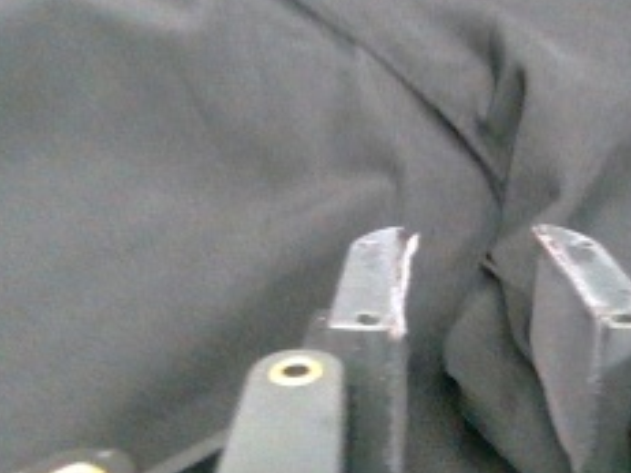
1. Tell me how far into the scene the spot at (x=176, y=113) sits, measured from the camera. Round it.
0.18 metres
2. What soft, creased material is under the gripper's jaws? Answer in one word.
Cloth
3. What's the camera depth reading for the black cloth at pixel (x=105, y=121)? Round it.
0.18 metres
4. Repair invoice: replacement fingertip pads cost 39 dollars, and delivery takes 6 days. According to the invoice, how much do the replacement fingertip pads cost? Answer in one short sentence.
The replacement fingertip pads cost 39 dollars.
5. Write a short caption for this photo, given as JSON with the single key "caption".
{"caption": "Open gripper jaws over wrinkled dark cloth"}
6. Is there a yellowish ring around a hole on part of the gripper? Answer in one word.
Yes
